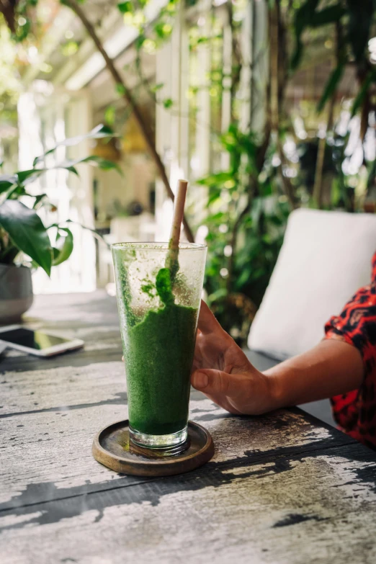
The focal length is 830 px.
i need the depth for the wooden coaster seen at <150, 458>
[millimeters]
654 millimeters.

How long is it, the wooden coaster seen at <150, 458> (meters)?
0.094 meters.

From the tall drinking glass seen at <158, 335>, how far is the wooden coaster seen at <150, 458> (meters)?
0.098 meters.

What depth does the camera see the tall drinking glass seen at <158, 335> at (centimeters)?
64.7 centimeters.

